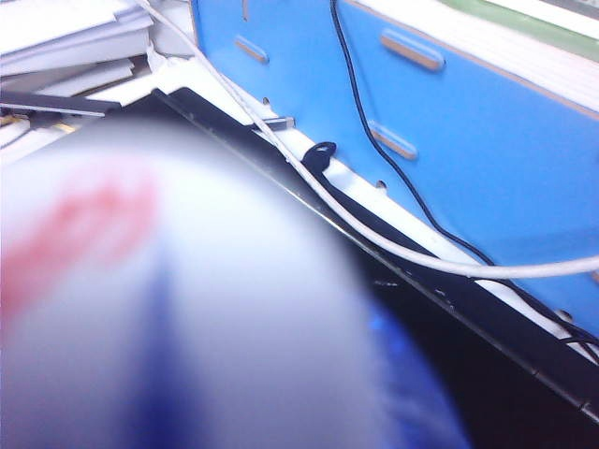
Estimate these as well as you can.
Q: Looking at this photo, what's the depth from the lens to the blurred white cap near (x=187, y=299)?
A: 0.222 m.
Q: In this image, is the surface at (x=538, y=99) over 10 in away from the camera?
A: no
